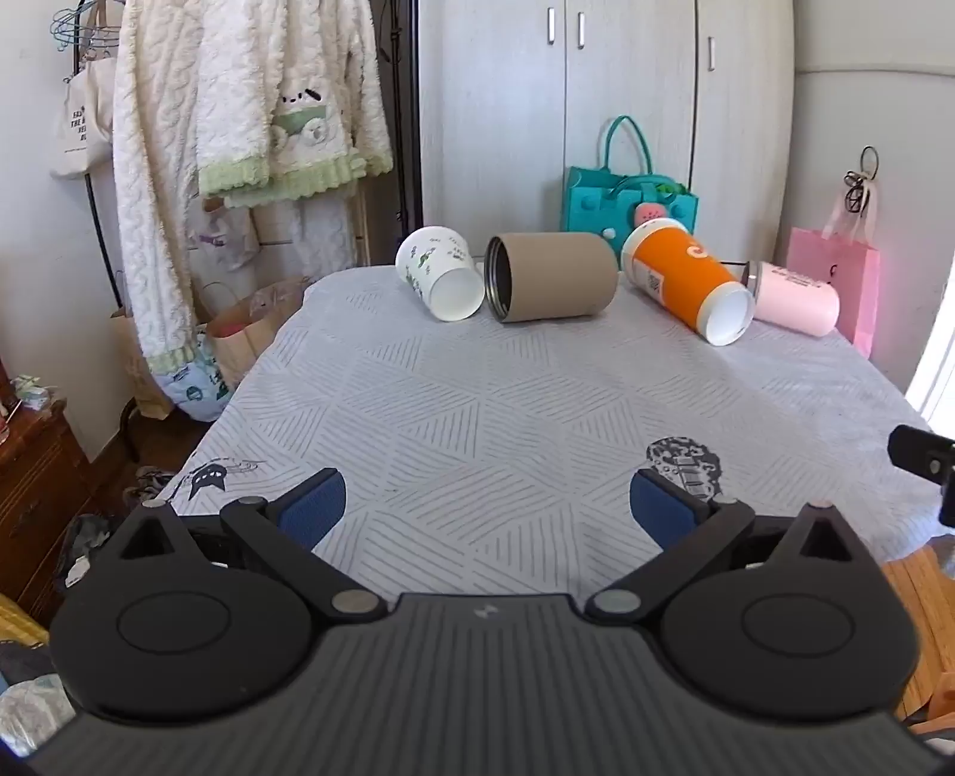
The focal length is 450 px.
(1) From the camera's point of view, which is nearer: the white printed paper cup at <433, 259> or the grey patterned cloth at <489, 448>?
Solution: grey patterned cloth
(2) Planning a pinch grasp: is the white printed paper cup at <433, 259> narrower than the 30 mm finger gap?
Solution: no
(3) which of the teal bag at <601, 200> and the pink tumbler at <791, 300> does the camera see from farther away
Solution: teal bag
